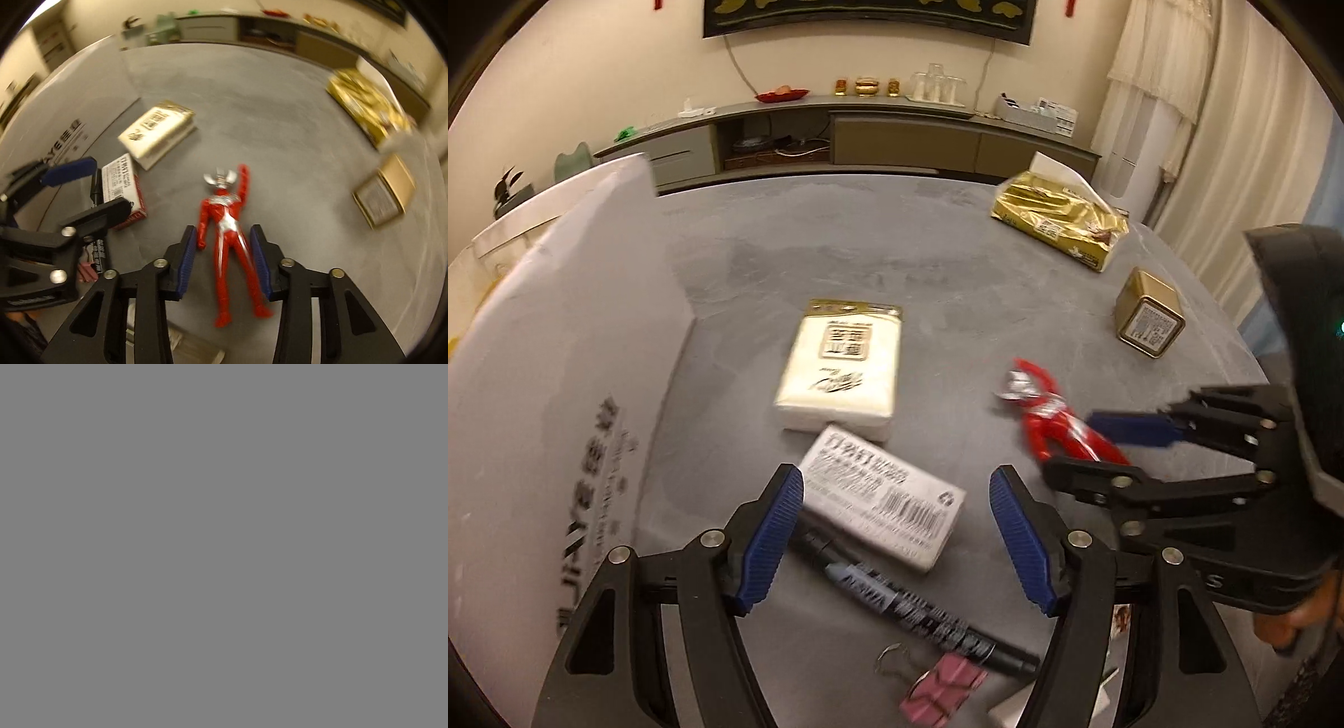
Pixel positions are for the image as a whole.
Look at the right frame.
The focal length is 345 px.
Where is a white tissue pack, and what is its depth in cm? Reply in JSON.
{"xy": [840, 365], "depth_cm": 15.9}
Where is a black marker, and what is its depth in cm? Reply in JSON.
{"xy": [924, 610], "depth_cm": 10.7}
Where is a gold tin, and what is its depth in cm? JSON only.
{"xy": [1149, 320], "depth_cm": 20.7}
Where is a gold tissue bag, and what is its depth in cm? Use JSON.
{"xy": [1058, 224], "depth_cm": 29.1}
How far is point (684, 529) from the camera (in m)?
0.13
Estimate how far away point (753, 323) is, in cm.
20.7
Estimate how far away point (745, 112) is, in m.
0.93
